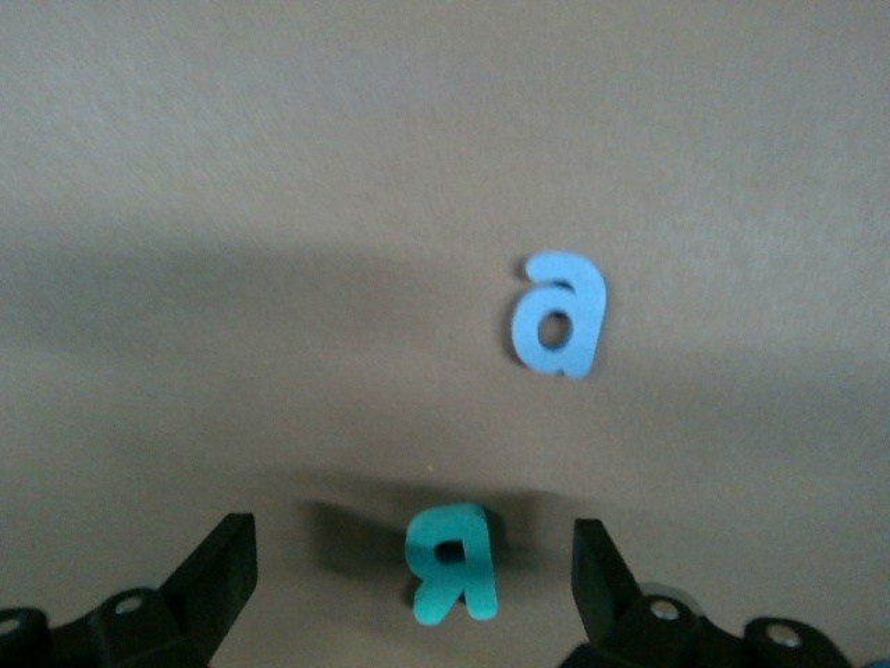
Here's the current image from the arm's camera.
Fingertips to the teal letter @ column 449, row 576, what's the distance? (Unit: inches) 0.6 in.
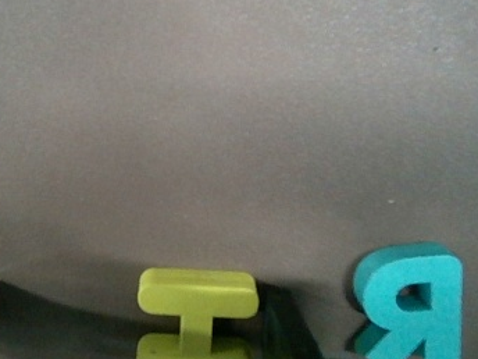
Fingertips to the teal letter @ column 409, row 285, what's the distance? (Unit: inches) 3.2 in.
